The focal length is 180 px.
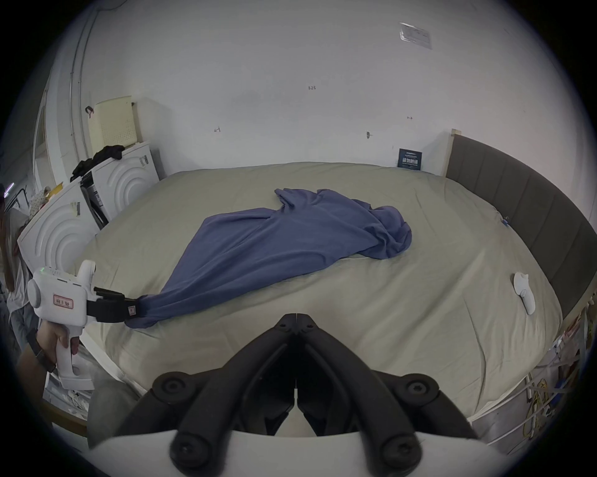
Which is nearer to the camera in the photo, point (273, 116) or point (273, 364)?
point (273, 364)

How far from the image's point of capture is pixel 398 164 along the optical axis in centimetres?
97.6

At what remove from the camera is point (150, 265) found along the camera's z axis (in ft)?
1.178

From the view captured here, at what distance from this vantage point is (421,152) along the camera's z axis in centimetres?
89.3

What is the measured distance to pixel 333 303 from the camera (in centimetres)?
28.2

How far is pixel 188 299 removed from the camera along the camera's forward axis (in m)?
0.281

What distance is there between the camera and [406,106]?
0.737 metres

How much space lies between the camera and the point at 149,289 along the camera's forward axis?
0.983ft

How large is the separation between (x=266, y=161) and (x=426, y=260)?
1.060 m

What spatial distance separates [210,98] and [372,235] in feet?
4.172

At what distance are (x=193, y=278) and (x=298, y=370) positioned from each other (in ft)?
1.062

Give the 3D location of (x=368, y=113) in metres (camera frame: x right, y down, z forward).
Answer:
(0.412, -0.742, 0.821)

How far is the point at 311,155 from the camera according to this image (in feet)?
3.374

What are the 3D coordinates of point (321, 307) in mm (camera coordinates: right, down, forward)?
(38, 114, 278)

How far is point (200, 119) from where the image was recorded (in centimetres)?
92.0

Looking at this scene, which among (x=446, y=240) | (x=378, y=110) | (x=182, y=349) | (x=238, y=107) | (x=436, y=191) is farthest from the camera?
(x=238, y=107)

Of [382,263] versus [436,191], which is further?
[436,191]

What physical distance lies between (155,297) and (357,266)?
426 millimetres

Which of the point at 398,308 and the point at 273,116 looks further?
the point at 273,116

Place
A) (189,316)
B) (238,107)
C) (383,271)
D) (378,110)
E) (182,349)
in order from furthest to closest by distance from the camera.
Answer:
(238,107) → (378,110) → (383,271) → (189,316) → (182,349)

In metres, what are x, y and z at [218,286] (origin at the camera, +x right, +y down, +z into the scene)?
(-0.154, 0.093, 0.312)

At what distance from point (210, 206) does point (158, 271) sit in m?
0.312

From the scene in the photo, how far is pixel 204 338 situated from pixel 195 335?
1.9 cm
